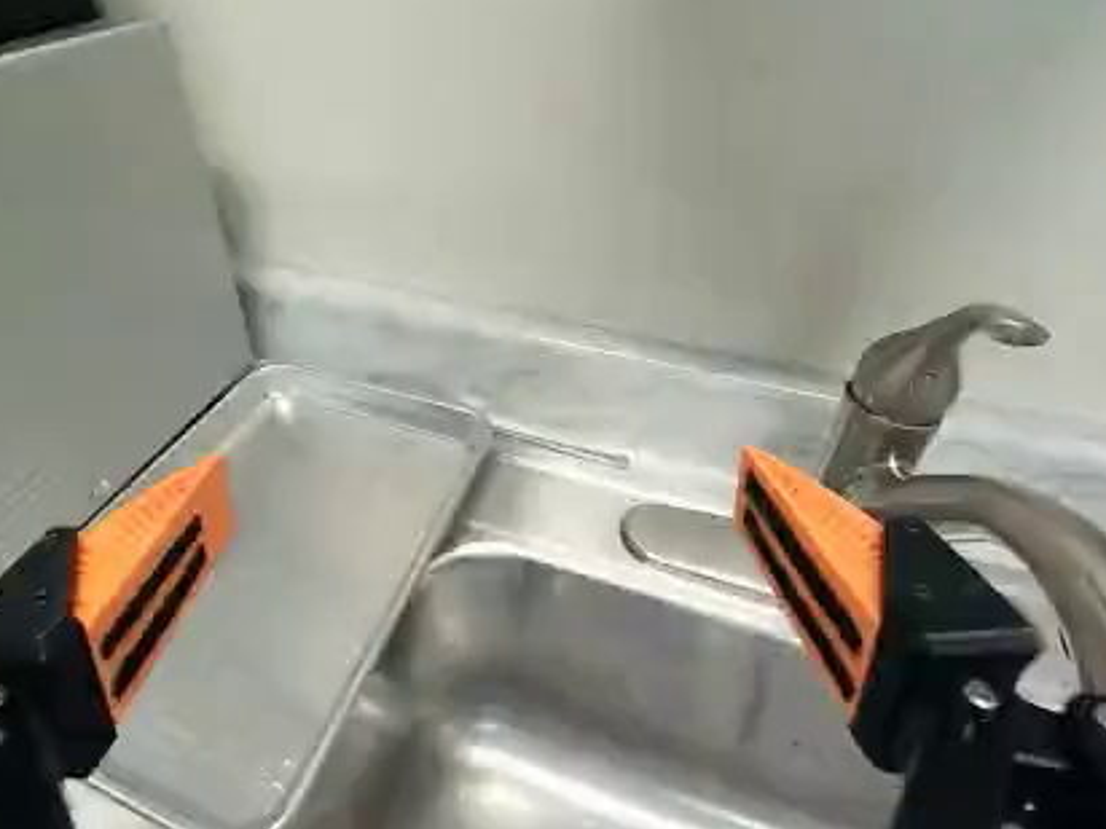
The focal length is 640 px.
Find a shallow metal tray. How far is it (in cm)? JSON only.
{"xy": [350, 476], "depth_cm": 51.5}
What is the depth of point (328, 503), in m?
0.492
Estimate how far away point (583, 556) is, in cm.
45.4
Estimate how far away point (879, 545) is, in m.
0.130
